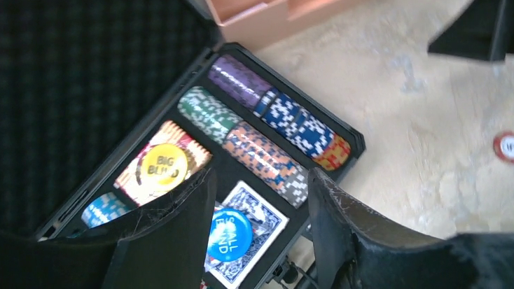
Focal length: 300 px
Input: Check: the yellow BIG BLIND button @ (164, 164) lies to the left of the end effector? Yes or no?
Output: Yes.
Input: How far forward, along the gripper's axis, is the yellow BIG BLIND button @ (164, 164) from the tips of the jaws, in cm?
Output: 9.7 centimeters.
